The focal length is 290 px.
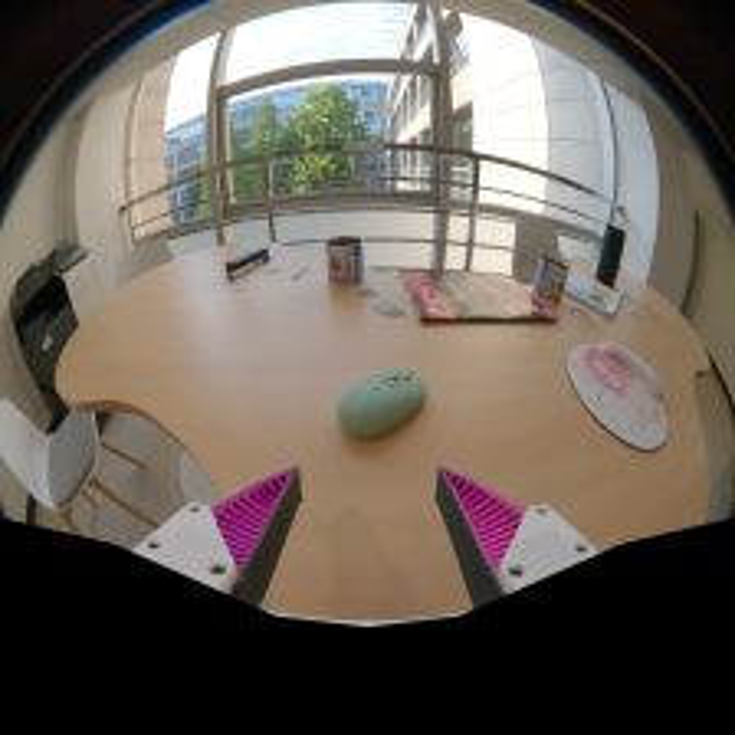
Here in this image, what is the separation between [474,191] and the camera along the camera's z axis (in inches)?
57.13

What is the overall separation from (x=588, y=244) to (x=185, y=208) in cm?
324.0

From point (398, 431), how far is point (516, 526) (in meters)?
0.19

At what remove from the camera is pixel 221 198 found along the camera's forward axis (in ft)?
5.04

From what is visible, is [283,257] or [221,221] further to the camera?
[221,221]

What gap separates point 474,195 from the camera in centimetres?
146.9

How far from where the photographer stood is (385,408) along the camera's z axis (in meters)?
0.27

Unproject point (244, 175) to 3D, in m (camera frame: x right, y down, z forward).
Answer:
(-0.834, -1.288, 1.477)

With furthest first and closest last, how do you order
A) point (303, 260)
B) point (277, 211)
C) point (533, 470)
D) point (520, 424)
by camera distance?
point (277, 211)
point (303, 260)
point (520, 424)
point (533, 470)

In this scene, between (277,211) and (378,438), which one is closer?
(378,438)

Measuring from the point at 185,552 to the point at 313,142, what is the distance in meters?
1.96

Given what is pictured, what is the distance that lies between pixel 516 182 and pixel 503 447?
1952 millimetres

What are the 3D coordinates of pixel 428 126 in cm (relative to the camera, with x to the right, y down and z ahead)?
(37.6, -150.2, 127.7)

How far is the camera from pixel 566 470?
224 millimetres

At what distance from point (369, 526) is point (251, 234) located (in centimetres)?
202.9

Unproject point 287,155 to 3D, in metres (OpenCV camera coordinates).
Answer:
(-0.496, -1.289, 1.348)

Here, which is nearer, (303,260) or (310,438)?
(310,438)

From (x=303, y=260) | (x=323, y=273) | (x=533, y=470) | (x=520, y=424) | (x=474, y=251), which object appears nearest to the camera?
(x=533, y=470)

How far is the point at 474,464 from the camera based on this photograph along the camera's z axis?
0.798 feet

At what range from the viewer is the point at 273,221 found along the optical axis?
5.275 feet

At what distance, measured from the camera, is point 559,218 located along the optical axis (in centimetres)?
157.3

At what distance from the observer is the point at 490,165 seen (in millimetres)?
1358

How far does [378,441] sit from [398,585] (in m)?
0.14
